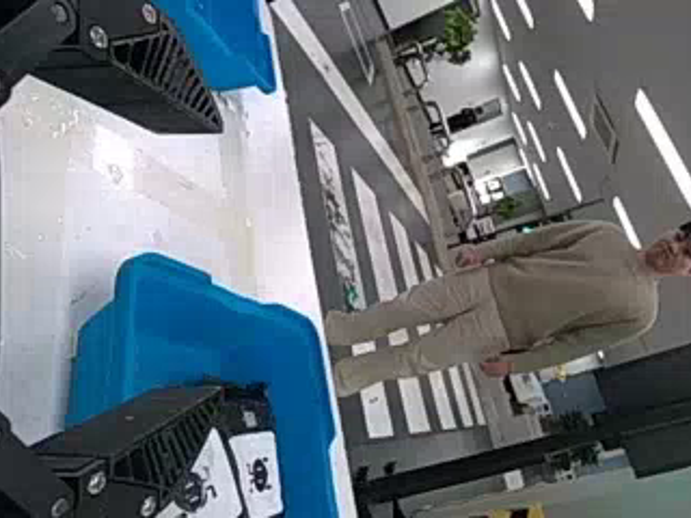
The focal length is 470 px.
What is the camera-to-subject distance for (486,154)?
6.932 metres

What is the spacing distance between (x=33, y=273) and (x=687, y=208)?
16.796 ft

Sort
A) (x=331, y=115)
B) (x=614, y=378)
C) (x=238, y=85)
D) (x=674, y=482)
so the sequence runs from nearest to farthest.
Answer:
(x=238, y=85), (x=614, y=378), (x=674, y=482), (x=331, y=115)

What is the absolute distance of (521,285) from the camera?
1.902 meters

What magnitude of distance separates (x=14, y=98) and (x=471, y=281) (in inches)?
72.81

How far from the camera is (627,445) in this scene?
1.350 metres

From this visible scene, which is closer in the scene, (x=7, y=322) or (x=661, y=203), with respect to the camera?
(x=7, y=322)

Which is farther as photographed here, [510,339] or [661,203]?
[661,203]

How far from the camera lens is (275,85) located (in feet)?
2.010

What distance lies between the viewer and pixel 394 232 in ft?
15.432

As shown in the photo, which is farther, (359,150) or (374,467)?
(359,150)

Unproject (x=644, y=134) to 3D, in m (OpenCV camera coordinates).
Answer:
(3.067, -1.278, 4.503)

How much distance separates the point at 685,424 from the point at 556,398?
9.957 metres

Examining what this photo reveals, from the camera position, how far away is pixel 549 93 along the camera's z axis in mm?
6333

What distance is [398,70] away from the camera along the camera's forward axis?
7062 millimetres

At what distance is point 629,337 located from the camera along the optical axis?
179.5 cm

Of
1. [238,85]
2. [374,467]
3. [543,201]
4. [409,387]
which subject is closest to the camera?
[238,85]

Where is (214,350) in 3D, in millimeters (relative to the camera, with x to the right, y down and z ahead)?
(-120, 85, 449)

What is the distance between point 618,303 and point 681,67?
2.746 metres

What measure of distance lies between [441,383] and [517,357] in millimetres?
2750

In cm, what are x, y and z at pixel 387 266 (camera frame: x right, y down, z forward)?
(37.2, 6.5, 404.3)

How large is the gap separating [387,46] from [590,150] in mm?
3358

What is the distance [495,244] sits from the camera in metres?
2.033
